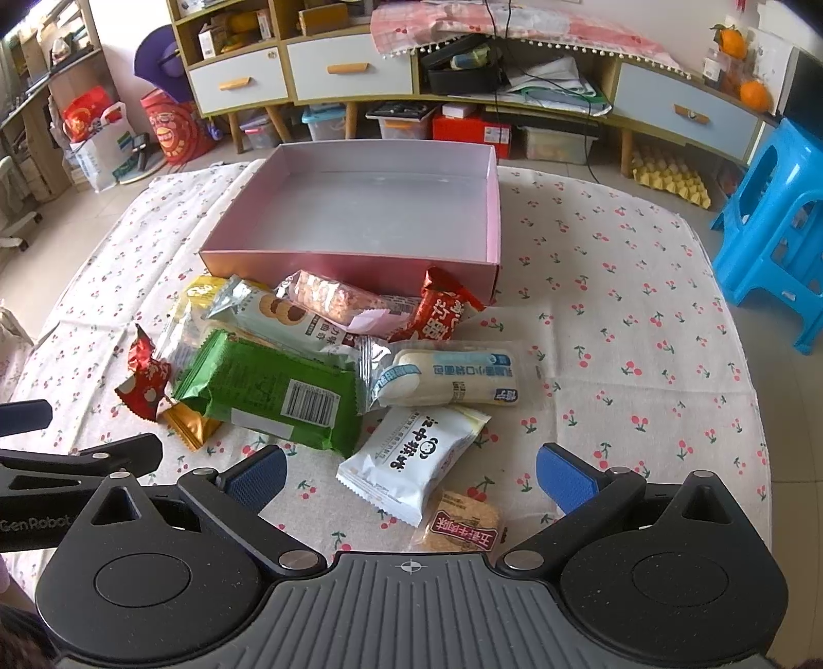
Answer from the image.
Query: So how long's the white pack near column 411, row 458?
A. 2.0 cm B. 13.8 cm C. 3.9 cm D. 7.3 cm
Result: D. 7.3 cm
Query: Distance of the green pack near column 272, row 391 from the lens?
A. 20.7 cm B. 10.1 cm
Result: A. 20.7 cm
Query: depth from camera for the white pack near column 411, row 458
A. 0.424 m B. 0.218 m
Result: B. 0.218 m
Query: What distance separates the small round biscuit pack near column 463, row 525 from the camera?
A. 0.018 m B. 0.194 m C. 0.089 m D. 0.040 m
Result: B. 0.194 m
